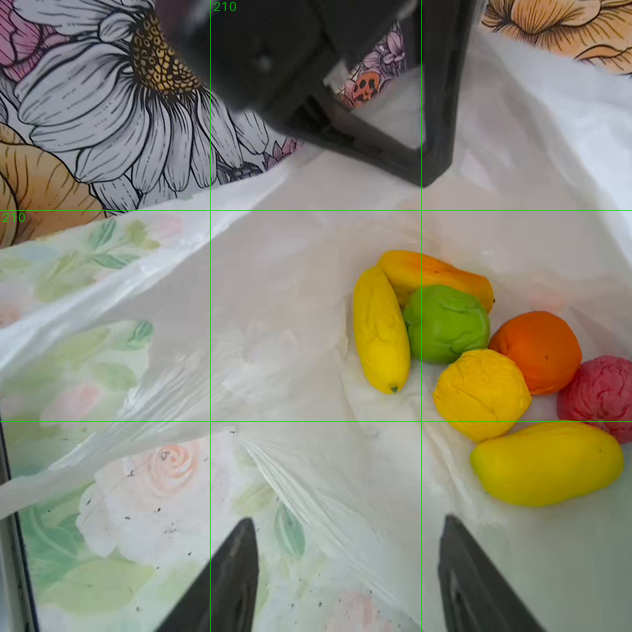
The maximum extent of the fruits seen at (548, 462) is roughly 11.0 cm.
